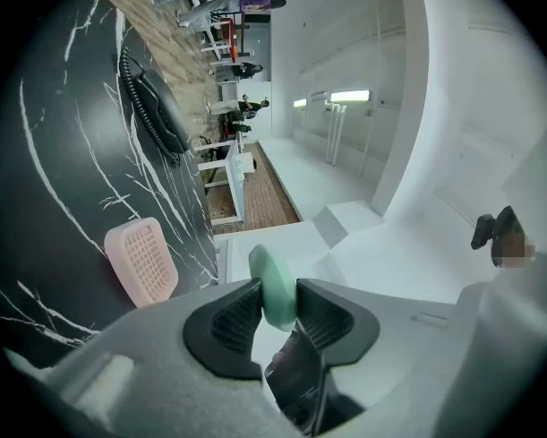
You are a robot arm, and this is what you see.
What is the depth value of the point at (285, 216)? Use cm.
Around 173 cm
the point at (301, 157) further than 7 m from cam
Nope
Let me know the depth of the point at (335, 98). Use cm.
Around 209 cm
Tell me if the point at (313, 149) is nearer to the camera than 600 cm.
Yep
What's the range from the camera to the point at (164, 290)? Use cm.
Around 16 cm
